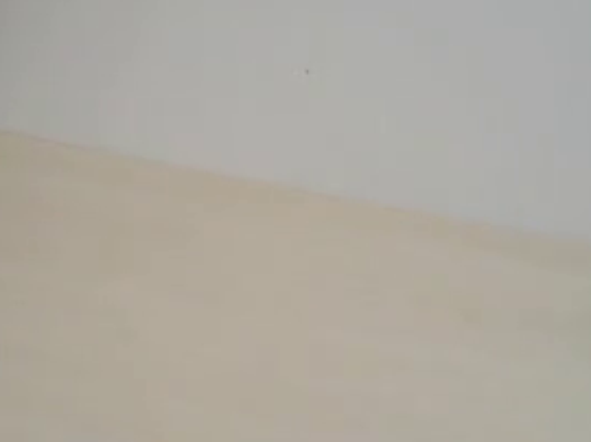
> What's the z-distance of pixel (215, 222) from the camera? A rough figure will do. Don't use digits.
Sixty-three centimetres.
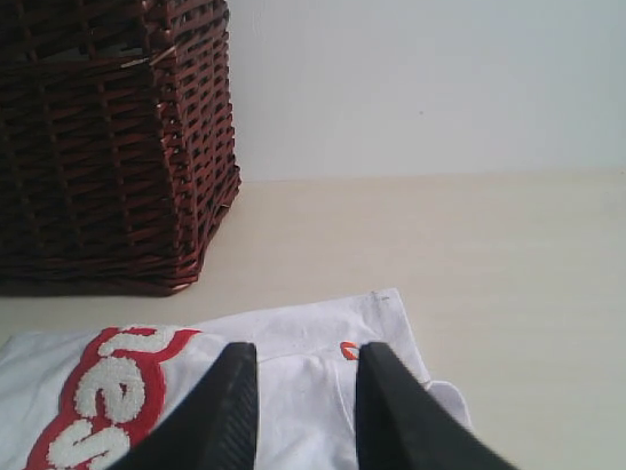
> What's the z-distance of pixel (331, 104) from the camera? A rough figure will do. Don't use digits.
Sixty-five centimetres.
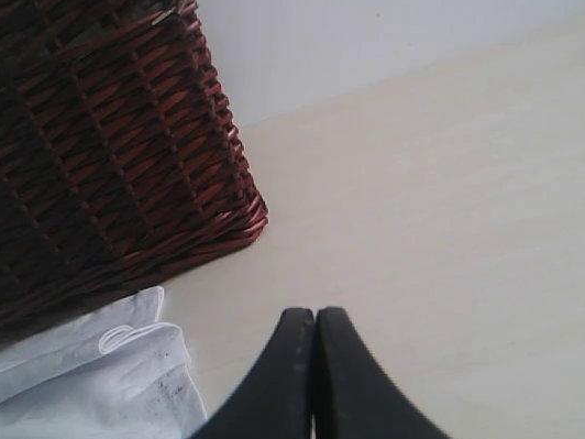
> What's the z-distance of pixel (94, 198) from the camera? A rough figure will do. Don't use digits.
Forty-one centimetres.
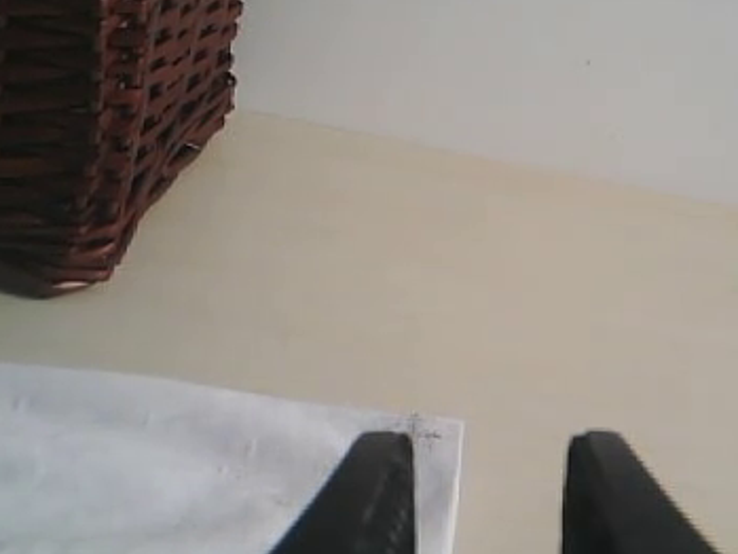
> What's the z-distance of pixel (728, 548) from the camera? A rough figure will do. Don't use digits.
Thirty-nine centimetres.
